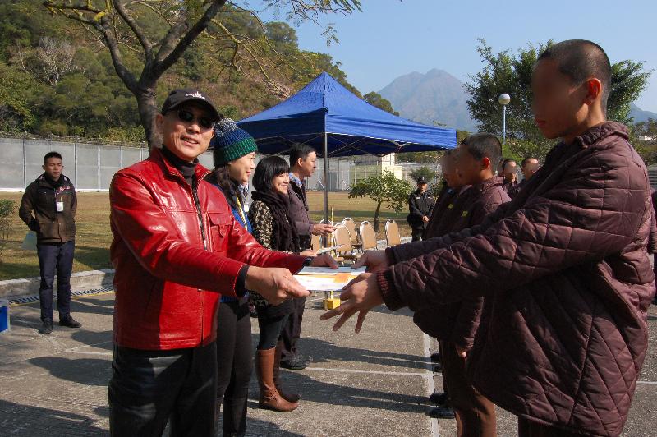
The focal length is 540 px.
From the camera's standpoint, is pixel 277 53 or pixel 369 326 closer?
pixel 369 326

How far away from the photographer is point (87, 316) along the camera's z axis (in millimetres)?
7062

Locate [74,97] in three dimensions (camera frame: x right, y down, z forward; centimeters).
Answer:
(-2798, -1333, 5994)

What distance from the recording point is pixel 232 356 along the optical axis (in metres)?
3.08

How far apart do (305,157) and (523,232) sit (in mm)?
3966

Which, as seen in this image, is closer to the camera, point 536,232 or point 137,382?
point 536,232

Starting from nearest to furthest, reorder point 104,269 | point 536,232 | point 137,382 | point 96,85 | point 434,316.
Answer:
point 536,232
point 137,382
point 434,316
point 104,269
point 96,85

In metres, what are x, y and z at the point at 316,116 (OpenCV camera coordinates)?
(-0.18, -1.56, 8.28)

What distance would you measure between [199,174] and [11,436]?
8.65 feet

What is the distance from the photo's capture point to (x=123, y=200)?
206 centimetres

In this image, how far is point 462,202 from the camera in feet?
11.6

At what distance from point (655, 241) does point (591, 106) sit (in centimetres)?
121

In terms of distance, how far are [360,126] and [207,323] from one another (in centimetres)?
686

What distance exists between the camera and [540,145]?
27.1 m

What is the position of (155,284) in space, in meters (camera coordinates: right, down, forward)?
(-0.67, 0.26, 2.12)

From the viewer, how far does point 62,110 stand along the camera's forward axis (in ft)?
194

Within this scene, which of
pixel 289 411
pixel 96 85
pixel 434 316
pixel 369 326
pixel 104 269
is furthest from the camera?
pixel 96 85

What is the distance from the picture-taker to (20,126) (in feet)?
184

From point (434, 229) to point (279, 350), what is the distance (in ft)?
5.14

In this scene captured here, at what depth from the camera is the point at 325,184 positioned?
31.1 feet

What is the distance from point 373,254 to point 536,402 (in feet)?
2.59

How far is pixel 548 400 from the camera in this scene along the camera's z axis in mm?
1751

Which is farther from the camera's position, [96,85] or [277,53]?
[96,85]
